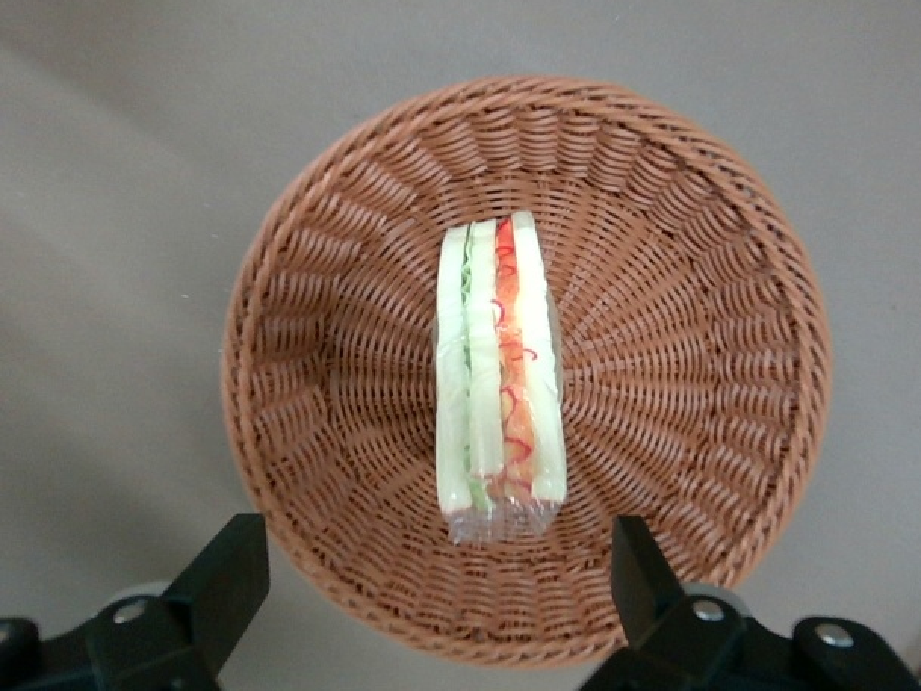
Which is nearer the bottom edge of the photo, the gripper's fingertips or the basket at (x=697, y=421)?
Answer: The gripper's fingertips
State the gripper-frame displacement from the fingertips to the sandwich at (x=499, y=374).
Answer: 17 millimetres right, then 24 millimetres up, then 78 millimetres forward
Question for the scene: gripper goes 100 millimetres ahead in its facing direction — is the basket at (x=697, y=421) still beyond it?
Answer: Yep
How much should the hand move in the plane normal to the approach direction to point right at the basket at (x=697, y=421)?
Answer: 130 millimetres right, then 22 millimetres down
